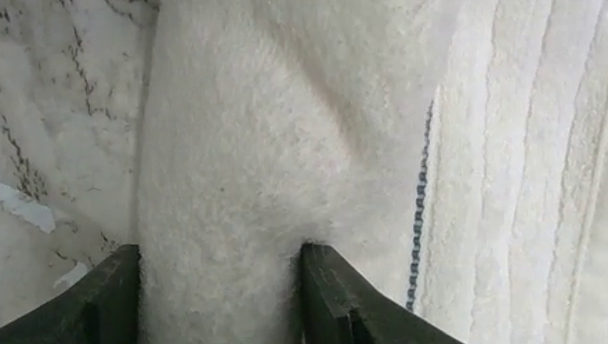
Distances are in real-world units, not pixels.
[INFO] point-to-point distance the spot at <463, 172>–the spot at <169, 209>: 3 inches
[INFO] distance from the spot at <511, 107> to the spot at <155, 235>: 4 inches
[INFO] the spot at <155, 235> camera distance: 5 inches
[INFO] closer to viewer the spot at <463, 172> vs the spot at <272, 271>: the spot at <272, 271>
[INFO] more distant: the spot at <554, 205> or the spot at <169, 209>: the spot at <554, 205>
